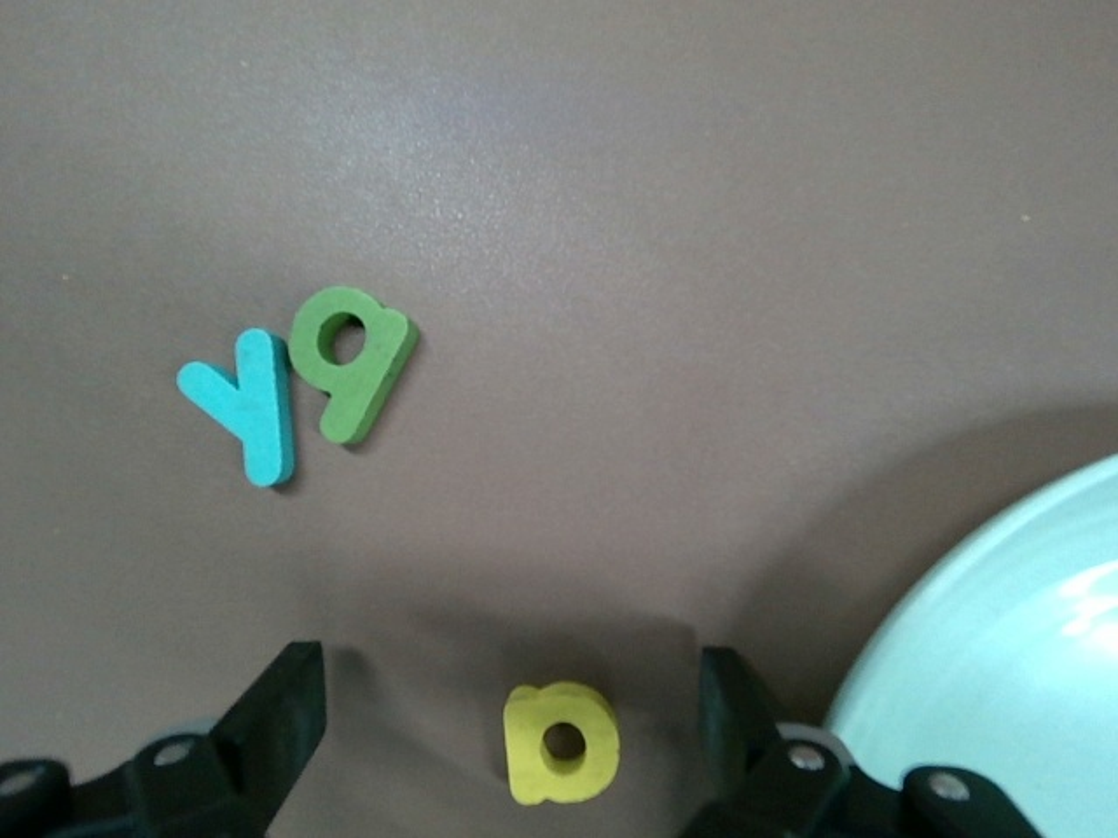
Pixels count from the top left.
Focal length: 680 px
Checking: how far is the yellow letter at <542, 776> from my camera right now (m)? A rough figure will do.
0.15 metres
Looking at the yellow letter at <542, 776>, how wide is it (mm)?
25 millimetres
